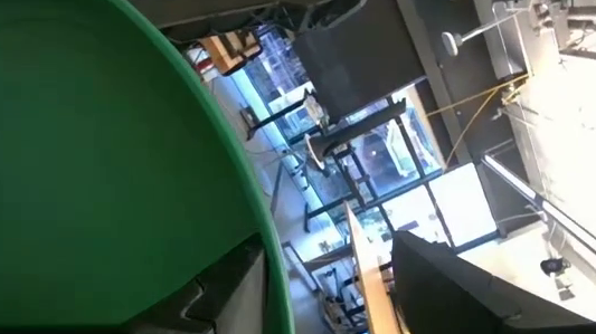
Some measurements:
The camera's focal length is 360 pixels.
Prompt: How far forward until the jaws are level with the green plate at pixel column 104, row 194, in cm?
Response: Around 3.6 cm

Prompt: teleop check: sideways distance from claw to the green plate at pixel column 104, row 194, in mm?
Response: Left 90 mm

